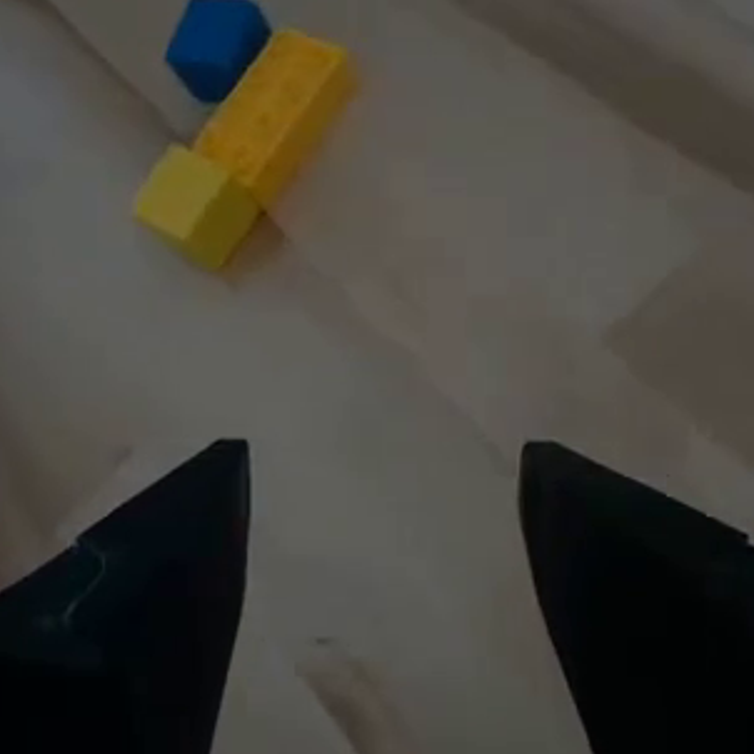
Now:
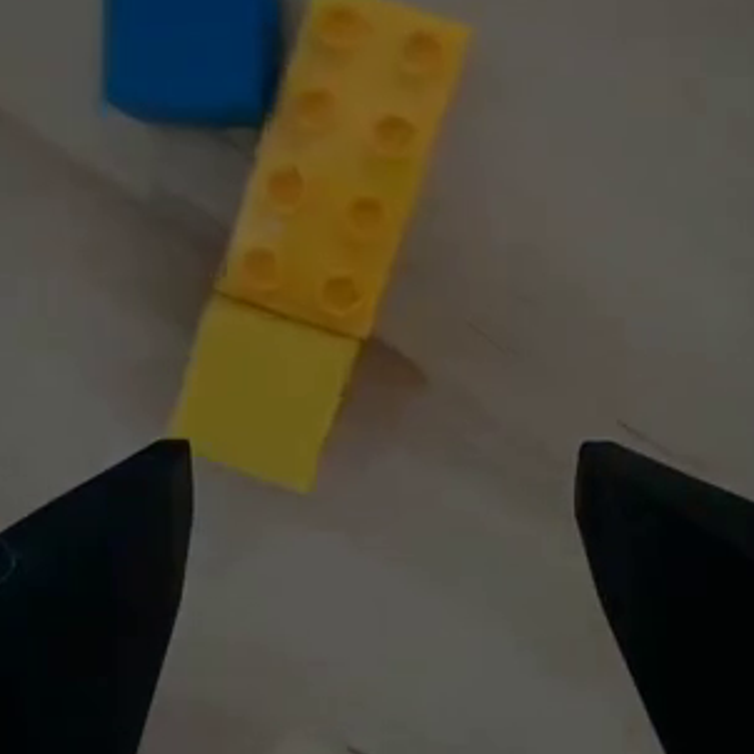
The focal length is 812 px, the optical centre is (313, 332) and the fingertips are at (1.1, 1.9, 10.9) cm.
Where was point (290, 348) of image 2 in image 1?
[201, 164]
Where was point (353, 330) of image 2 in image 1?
[239, 174]
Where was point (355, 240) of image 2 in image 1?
[256, 131]
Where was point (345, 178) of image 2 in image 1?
[262, 105]
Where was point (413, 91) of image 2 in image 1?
[308, 72]
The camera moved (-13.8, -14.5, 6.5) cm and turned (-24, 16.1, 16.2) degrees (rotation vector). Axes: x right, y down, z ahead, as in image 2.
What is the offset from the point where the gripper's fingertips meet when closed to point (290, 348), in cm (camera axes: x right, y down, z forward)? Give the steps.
In image 1: (201, 164)
Lens distortion: small
With the camera's turn undone = (201, 164) rotated by (24, -16.1, -16.2) degrees = (-216, -197)
Disparity in y = -197 - 348 = -545 px
Pixels from centre = -197 - 332 = -529 px
Depth = (focal length * move down - pixels from centre * move ahead) / disparity = (812 * (-14.5) - (-529) * 6.5) / (-545) = (-11774 - (-3438.5)) / (-545) = -8335.5 / (-545) = 15.3 cm
Right of the camera = (x - centre x) * depth / focal length = (290 - 313) * 15.3 / 812 = -0.4 cm
Down from the camera = (y - centre y) * depth / focal length = (348 - 332) * 15.3 / 812 = 0.3 cm
Offset = (right, down, depth) - fingertips = (-0.4, 0.3, 15.3) - (1.1, 1.9, 10.9) = (-1.5, -1.6, 4.4) cm
Would closing now pinch that exact spot? no
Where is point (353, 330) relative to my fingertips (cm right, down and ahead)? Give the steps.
In image 1: (239, 174)
Lens distortion: small
With the camera's turn undone = (239, 174) rotated by (24, -16.1, -16.2) degrees = (-158, -191)
Disparity in y = -191 - 330 = -521 px
Pixels from centre = -191 - 332 = -523 px
Depth = (focal length * move down - pixels from centre * move ahead) / disparity = (812 * (-14.5) - (-523) * 6.5) / (-521) = (-11774 - (-3399.5)) / (-521) = -8374.5 / (-521) = 16.1 cm
Right of the camera = (x - centre x) * depth / focal length = (353 - 313) * 16.1 / 812 = 0.8 cm
Down from the camera = (y - centre y) * depth / focal length = (330 - 332) * 16.1 / 812 = 0.0 cm
Offset = (right, down, depth) - fingertips = (0.8, 0.0, 16.1) - (1.1, 1.9, 10.9) = (-0.3, -1.9, 5.2) cm
Would closing now pinch that exact spot? no
